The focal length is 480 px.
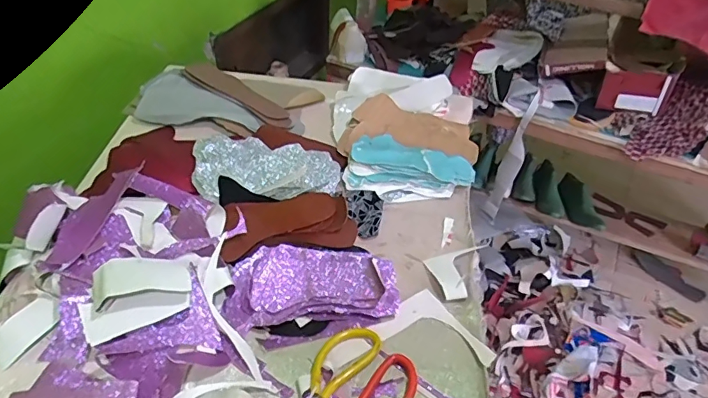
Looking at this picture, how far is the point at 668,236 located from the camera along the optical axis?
1.44 metres

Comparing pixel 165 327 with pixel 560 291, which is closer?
pixel 165 327

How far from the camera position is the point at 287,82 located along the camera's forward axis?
0.95 meters

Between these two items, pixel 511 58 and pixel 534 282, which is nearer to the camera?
pixel 511 58

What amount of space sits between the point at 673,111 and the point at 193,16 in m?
1.36

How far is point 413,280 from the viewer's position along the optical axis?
667 millimetres

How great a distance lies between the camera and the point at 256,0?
1.62 meters

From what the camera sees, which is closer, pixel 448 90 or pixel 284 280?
pixel 284 280

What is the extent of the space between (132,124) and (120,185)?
0.24 meters

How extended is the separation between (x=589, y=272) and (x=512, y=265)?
26.1 cm

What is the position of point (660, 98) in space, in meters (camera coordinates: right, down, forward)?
(0.706, -0.232, 1.114)

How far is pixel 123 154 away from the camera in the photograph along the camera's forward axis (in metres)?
0.78

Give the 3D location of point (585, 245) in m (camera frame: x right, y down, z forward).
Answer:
(0.814, 0.165, 1.696)

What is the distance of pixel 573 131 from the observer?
1.15m

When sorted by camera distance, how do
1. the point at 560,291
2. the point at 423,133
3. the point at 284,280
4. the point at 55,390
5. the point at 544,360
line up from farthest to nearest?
the point at 560,291, the point at 544,360, the point at 423,133, the point at 284,280, the point at 55,390

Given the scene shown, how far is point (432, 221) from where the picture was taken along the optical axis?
743 mm

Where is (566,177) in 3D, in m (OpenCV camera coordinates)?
(0.659, -0.066, 1.498)

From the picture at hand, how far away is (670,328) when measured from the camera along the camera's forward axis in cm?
150.2

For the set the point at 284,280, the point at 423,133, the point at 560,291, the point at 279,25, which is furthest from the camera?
the point at 279,25

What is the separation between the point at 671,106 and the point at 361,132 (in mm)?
817

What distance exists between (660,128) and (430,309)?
2.775 ft

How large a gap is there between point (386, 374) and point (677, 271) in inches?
59.51

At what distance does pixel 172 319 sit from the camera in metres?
0.56
